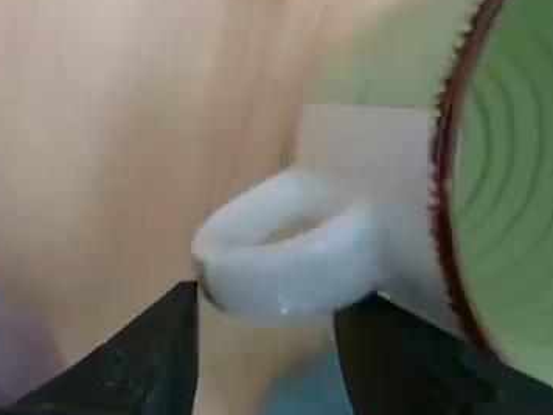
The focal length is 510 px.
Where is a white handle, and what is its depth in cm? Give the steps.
Location: (299, 277)
Edges: (207, 293), (370, 211)
Span in the image = √((370 − 207)² + (293 − 211)²) = 182 px
Real span ≈ 3.2 cm
Depth = focal length × real span / span in the image = 510 × 3.2 / 182 = 9.0 cm
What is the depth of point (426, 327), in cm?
8.1
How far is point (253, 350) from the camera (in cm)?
18.2
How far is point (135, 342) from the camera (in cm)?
7.4
